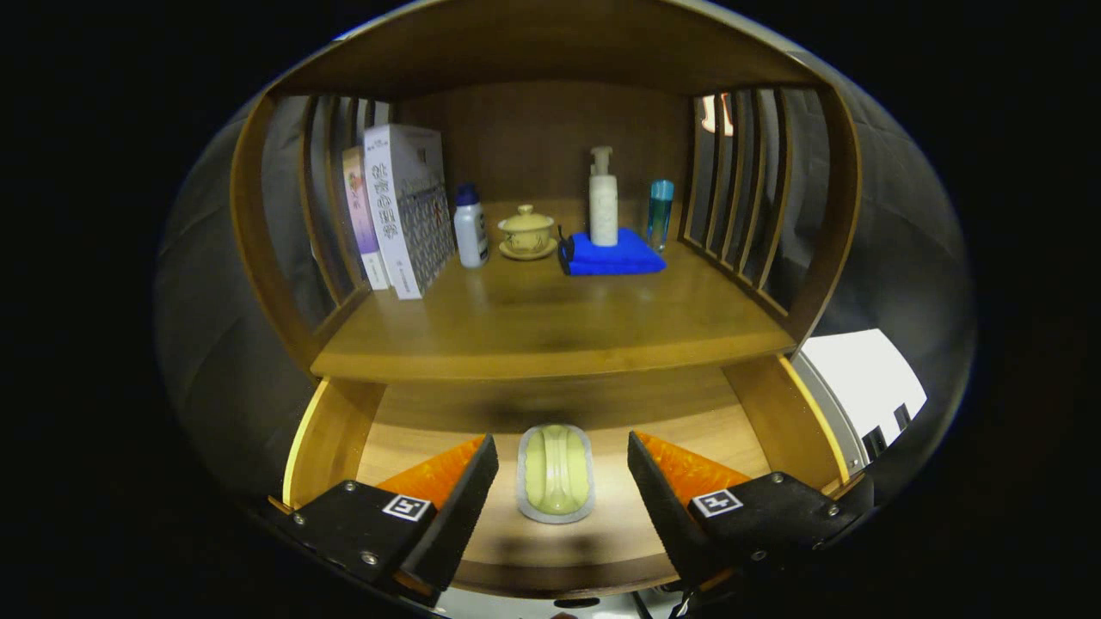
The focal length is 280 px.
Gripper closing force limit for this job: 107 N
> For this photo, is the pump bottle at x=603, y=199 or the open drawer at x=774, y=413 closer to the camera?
open drawer
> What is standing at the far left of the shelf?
Two upright books are standing there, one thick and one thinner.
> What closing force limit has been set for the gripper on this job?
The gripper's closing force limit is set to 107 N.
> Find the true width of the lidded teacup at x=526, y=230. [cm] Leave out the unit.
7.0
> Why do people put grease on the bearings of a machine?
Grease reduces friction and wear between the moving parts.
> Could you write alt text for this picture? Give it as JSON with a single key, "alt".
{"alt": "Wide-angle view of a wooden shelf holding books, bottles, a lidded teacup and a blue cloth, above an open drawer with a gripper in front"}
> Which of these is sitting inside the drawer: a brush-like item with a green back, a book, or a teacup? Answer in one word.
Brush-like
